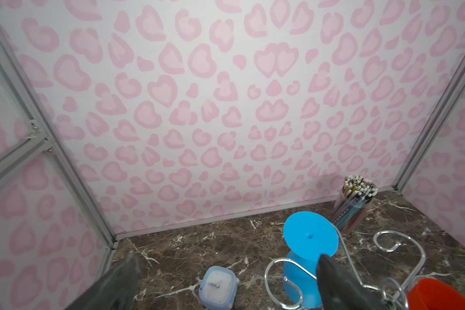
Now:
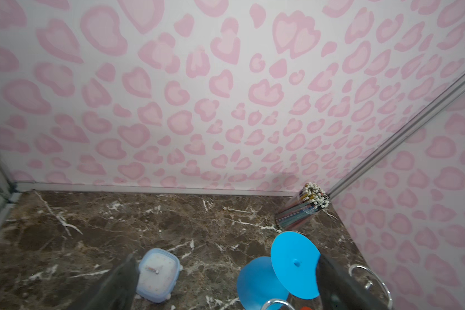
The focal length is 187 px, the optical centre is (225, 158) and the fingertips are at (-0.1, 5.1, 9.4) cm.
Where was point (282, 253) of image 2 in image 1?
[295, 231]
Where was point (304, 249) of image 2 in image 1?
[317, 224]
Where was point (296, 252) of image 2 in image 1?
[309, 227]
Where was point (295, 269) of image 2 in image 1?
[308, 241]
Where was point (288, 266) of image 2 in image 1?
[301, 239]
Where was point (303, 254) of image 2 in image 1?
[316, 228]
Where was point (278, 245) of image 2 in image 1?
[289, 225]
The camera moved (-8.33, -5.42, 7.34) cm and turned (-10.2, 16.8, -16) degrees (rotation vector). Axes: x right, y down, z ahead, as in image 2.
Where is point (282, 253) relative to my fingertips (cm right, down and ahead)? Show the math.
In image 1: (295, 231)
Lens distortion: small
With the camera's turn undone = (295, 231) rotated by (10.2, -16.8, 16) degrees = (220, 200)
Parallax in x = 220 - 282 = -62 px
Pixels from centre = 220 - 225 = -5 px
Depth = (focal length · move right - pixels from centre · move ahead) / parallax = (187 · (-8.33) - (-5) · 7.34) / (-62) = (-1557.71 - (-36.7)) / (-62) = -1521.01 / (-62) = 24.5 cm
Right of the camera ≈ 7.6 cm
Down from the camera ≈ 11.8 cm
From the fingertips = (right, down, depth) - fingertips = (7.6, 11.8, 24.5) - (-0.1, 5.1, 9.4) = (7.7, 6.7, 15.1) cm
Would closing now pinch that exact spot? no
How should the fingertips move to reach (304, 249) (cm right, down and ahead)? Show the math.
In image 1: (317, 224)
Lens distortion: small
With the camera's turn undone = (317, 224) rotated by (10.2, -16.8, 16) degrees = (240, 198)
Parallax in x = 240 - 304 = -64 px
Pixels from centre = 240 - 225 = 15 px
Depth = (focal length · move right - pixels from centre · move ahead) / parallax = (187 · (-8.33) - 15 · 7.34) / (-64) = (-1557.71 - 110.1) / (-64) = -1667.81 / (-64) = 26.1 cm
Right of the camera ≈ 11.2 cm
Down from the camera ≈ 12.0 cm
From the fingertips = (right, down, depth) - fingertips = (11.2, 12.0, 26.1) - (-0.1, 5.1, 9.4) = (11.3, 6.9, 16.7) cm
Would closing now pinch that exact spot? no
